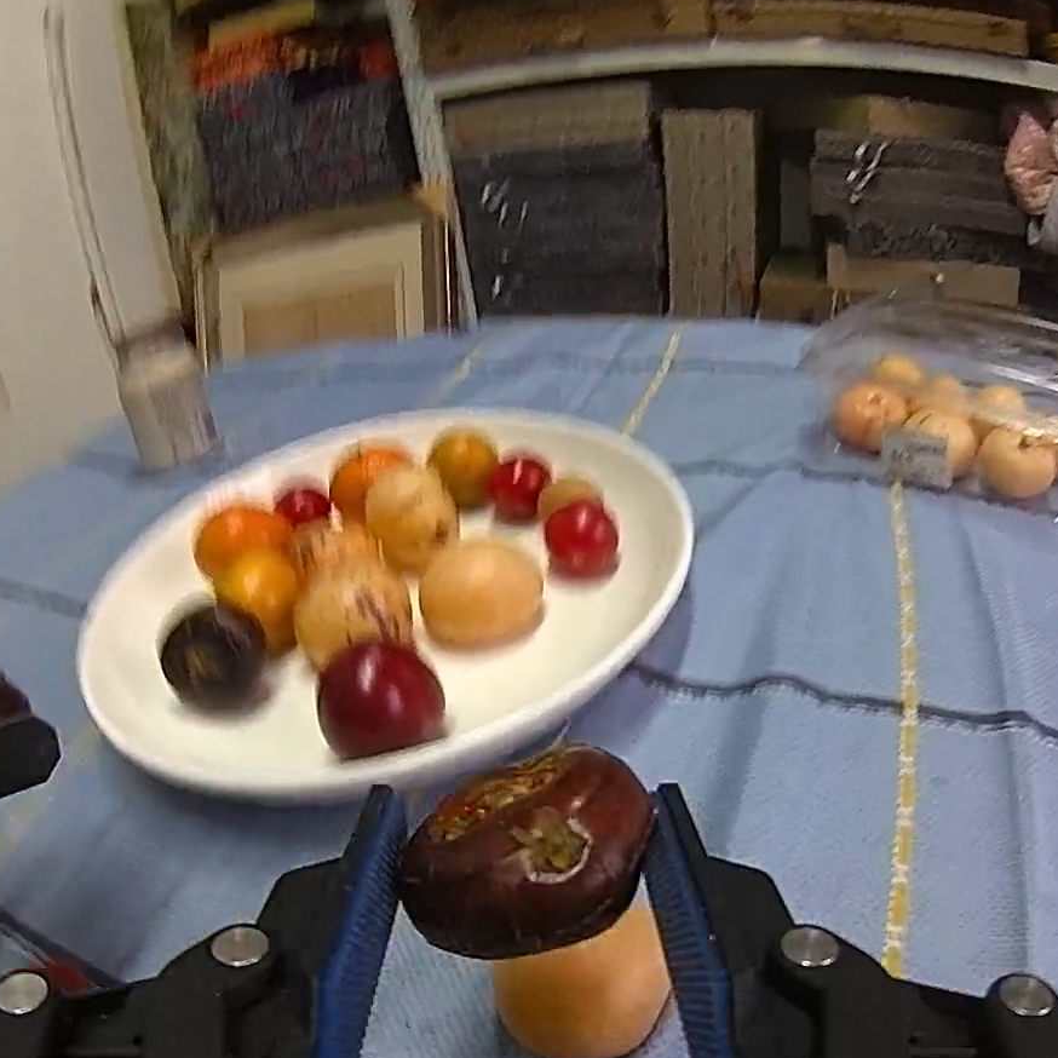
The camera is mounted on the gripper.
Which half of the picture would contain the part of the white plate seen at (172,735), right or left, after a flip that keeps the top and bottom edges where they are?
=> Right
Does a rightward nudge carry the white plate seen at (172,735) toward the centre or away from the centre of the image?
=> Toward the centre
